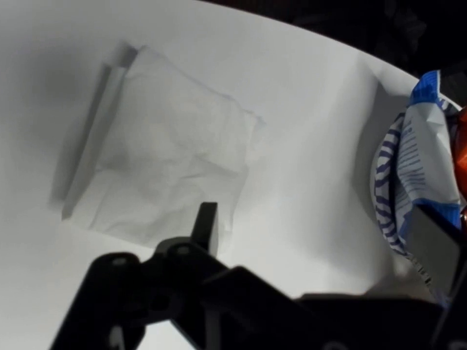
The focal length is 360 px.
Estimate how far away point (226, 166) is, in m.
0.246
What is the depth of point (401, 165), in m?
0.277
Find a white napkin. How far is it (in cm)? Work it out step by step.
Location: (170, 166)
Endpoints: (139, 243), (195, 81)
Apparent span = √((195 - 139)² + (243 - 81)²) = 171 px
True span ≈ 10.8 cm
Depth = focal length × true span / apparent span = 360 × 10.8 / 171 = 22.7 cm
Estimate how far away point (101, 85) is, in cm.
20.4
